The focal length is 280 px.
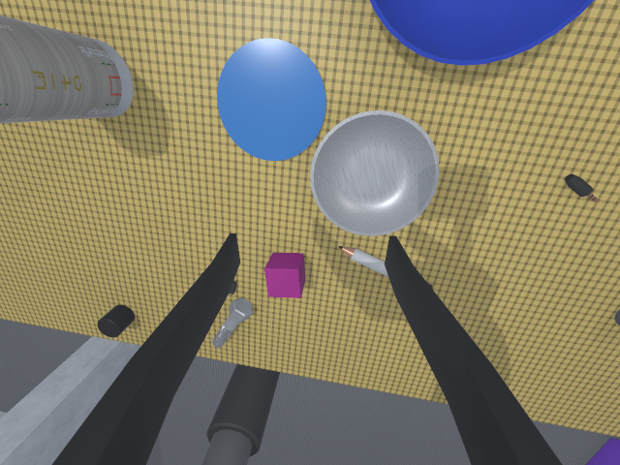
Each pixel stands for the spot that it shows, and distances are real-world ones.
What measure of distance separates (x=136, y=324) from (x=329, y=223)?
320 mm

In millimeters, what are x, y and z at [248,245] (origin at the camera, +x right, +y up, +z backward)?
(-70, -15, -324)

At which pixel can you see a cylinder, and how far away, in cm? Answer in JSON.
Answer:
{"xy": [115, 321], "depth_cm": 36.8}

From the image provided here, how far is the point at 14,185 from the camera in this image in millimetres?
334

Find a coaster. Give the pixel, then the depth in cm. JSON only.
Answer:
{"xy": [271, 99], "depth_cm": 25.3}

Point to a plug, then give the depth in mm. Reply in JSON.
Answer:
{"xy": [580, 187], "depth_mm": 243}

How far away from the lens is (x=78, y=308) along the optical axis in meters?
0.406

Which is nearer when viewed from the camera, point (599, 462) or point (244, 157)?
point (244, 157)

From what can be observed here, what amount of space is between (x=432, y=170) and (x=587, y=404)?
1.232ft

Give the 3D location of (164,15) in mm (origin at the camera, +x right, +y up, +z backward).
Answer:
(-124, 185, -241)

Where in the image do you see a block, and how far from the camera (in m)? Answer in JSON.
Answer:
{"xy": [285, 275], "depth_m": 0.291}

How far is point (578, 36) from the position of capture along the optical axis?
21.1 centimetres

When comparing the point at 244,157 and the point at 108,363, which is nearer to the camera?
the point at 244,157

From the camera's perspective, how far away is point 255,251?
326 millimetres

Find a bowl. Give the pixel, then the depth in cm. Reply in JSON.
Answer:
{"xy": [374, 172], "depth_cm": 26.8}

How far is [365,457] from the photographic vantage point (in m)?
1.593

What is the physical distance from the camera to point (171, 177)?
0.992 ft

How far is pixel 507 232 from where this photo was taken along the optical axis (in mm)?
278

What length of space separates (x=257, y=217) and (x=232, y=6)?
185mm

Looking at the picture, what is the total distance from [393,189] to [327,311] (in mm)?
168

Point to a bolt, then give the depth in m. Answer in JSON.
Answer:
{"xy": [236, 315], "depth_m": 0.337}

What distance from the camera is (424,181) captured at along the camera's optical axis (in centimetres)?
25.3
